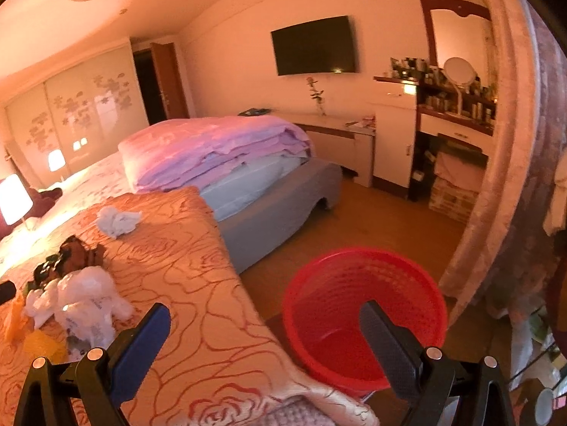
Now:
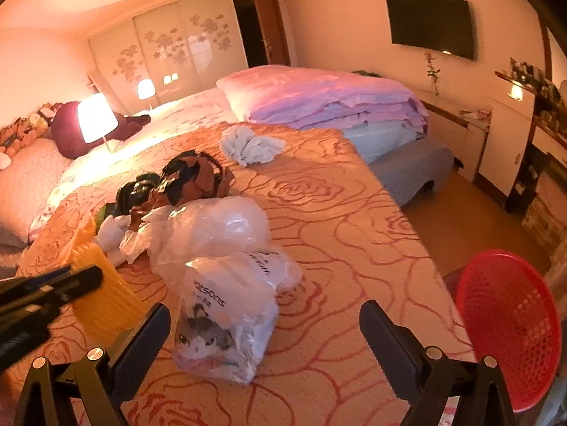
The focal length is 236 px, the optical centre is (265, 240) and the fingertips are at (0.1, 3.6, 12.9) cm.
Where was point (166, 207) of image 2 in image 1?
[57, 279]
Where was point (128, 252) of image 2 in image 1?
[43, 314]
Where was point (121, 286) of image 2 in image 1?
[44, 339]
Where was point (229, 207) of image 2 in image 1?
[85, 274]
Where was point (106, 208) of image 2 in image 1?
[28, 285]
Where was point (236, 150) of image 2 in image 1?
[106, 227]
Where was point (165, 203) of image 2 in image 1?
[57, 277]
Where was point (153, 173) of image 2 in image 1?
[55, 254]
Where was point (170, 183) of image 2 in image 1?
[58, 263]
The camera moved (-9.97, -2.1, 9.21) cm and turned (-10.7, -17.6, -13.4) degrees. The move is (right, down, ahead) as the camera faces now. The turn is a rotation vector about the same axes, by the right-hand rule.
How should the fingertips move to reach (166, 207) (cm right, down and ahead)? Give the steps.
Same point in image 1: (57, 279)
Lens distortion: too large to triangulate
Estimated depth ≈ 16.1 cm
Right of the camera ≈ -7.2 cm
Down from the camera ≈ -2.4 cm
Offset = (right, down, depth) - fingertips = (-7.2, -2.4, 16.1) - (0.1, 3.6, 12.9) = (-7.3, -6.0, 3.2) cm
Between the fingers? no
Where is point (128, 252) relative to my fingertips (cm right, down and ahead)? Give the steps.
Same point in image 1: (43, 314)
Lens distortion: too large to triangulate
Estimated depth ≈ 14.6 cm
Right of the camera ≈ -9.6 cm
Down from the camera ≈ 0.8 cm
Offset = (right, down, depth) - fingertips = (-9.6, 0.8, 14.6) - (0.1, 3.6, 12.9) = (-9.7, -2.8, 1.7) cm
Between the fingers? no
